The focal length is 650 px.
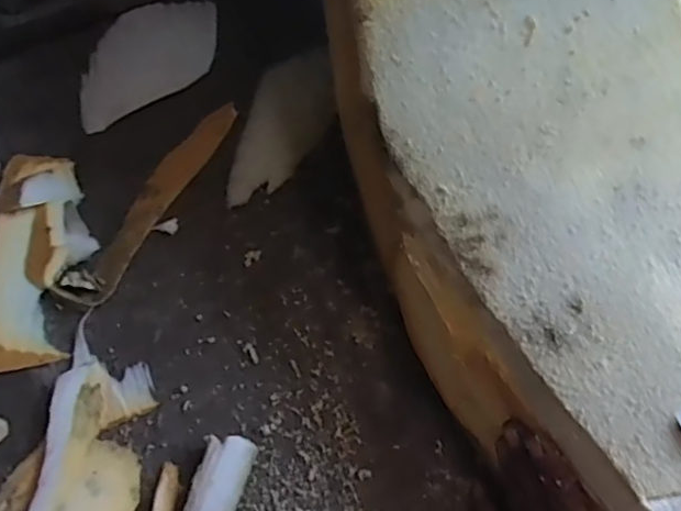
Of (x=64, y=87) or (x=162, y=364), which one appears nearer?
(x=162, y=364)

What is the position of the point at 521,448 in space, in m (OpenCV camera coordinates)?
(0.123, 0.132, 0.447)

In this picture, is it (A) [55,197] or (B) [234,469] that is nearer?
(B) [234,469]

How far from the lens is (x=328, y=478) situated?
51.0 cm

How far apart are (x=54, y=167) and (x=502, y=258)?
16.52 inches

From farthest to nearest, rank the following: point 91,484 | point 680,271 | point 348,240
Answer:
point 348,240 > point 91,484 > point 680,271

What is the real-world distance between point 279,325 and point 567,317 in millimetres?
235

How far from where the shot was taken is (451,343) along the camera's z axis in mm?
463

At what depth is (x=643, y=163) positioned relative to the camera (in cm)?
46.2

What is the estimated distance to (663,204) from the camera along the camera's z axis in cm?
45.4

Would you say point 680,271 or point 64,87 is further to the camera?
point 64,87

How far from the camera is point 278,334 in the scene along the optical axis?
1.804ft

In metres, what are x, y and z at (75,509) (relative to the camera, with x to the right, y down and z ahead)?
(-0.197, 0.188, 0.488)

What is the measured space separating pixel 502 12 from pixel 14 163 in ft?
1.468

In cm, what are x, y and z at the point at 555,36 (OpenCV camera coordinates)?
(15.4, -15.6, 46.7)

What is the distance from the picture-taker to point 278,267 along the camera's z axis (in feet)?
1.866

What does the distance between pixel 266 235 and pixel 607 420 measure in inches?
12.29

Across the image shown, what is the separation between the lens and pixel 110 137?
24.97 inches

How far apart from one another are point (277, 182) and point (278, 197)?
0.014 m

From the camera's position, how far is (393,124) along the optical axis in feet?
1.523

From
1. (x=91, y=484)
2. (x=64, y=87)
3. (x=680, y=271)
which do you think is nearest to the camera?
(x=680, y=271)

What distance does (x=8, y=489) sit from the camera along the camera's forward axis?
0.498m

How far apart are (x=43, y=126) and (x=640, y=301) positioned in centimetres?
54.8
